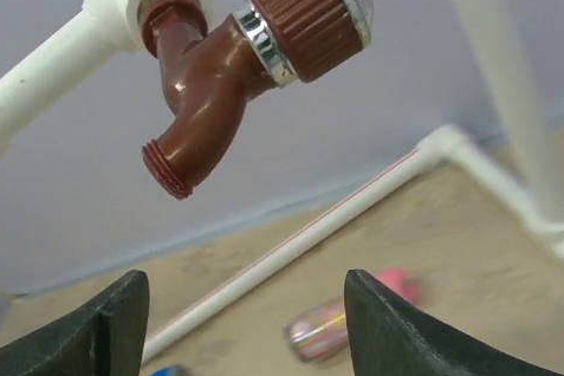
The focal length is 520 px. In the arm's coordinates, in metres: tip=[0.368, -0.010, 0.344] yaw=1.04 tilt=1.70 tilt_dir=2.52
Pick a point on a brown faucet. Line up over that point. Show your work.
Brown faucet: at (232, 54)
Where the gripper would land: below the image
Error right in the image: about 0.023 m
Error up in the image: about 0.052 m
Image right, in the arm's axes = (cos(yaw), sin(yaw)) = (cos(1.04), sin(1.04)) = (0.506, 0.862)
Image up, in the arm's axes = (-sin(yaw), cos(yaw)) = (-0.862, 0.506)
Move = error right * image right + error up * image up = 0.023 * (0.506, 0.862) + 0.052 * (-0.862, 0.506) = (-0.033, 0.046) m
New position = tip + move = (0.368, -0.010) + (-0.033, 0.046) = (0.335, 0.036) m
Length of the move = sqrt((-0.033)^2 + 0.046^2) = 0.057 m
Lined up before moving (within 0.02 m)? 0.057 >= 0.02, so no
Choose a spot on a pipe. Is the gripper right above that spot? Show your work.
Pipe: at (37, 60)
Where the gripper would land: below the image
Error right in the image: about -0.082 m
Error up in the image: about 0.140 m
Image right, in the arm's axes = (cos(yaw), sin(yaw)) = (cos(1.04), sin(1.04)) = (0.506, 0.862)
Image up, in the arm's axes = (-sin(yaw), cos(yaw)) = (-0.862, 0.506)
Move = error right * image right + error up * image up = -0.082 * (0.506, 0.862) + 0.140 * (-0.862, 0.506) = (-0.162, 0.000) m
New position = tip + move = (0.368, -0.010) + (-0.162, 0.000) = (0.206, -0.010) m
Length of the move = sqrt((-0.162)^2 + 0.000^2) = 0.162 m
Lined up (within 0.02 m)? 0.162 >= 0.02, so no
